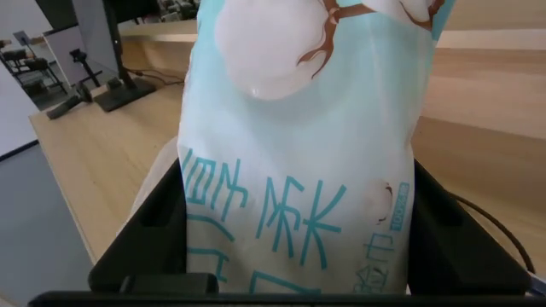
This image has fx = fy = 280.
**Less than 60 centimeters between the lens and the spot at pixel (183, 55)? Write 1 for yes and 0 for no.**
0

